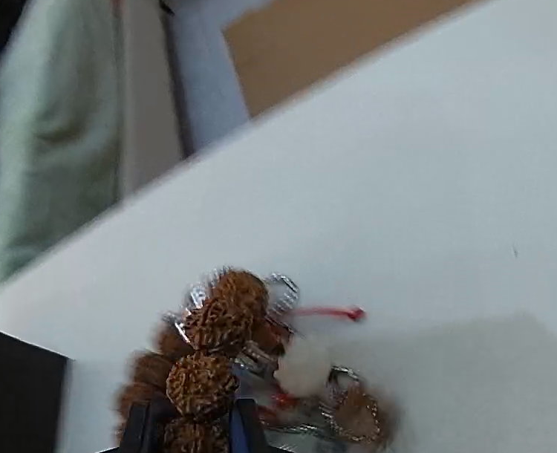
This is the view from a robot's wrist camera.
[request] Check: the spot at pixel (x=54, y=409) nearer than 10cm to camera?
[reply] no
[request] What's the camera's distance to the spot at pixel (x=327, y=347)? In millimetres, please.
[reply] It's roughly 165mm from the lens.
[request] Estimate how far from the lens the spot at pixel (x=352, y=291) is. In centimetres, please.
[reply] Depth: 17.0cm.
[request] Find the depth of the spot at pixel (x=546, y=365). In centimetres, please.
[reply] The depth is 12.2cm.
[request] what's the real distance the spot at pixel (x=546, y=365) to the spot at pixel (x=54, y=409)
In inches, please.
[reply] Roughly 9.2in in a straight line.
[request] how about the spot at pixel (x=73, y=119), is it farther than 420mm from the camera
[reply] yes
